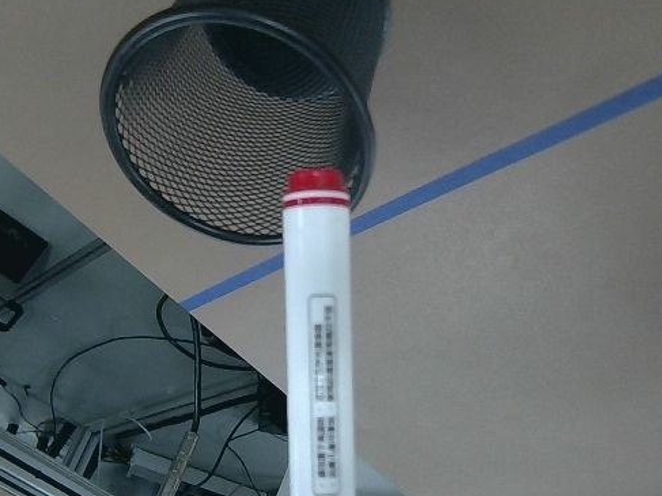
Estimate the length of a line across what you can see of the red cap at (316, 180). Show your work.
Physical size ≈ 1.1 cm
Edges: (290, 180), (343, 180)
Size in the image = 343 - 290 = 53 px
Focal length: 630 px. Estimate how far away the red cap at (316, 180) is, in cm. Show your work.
Depth = focal length · physical size / size in the image = 630 · 1.1 / 53 = 13.1 cm
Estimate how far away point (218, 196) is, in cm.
24.9
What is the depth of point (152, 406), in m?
2.07
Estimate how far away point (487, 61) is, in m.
0.27
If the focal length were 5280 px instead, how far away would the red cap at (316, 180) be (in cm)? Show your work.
Depth = focal length · physical size / size in the image = 5280 · 1.1 / 53 = 109.6 cm
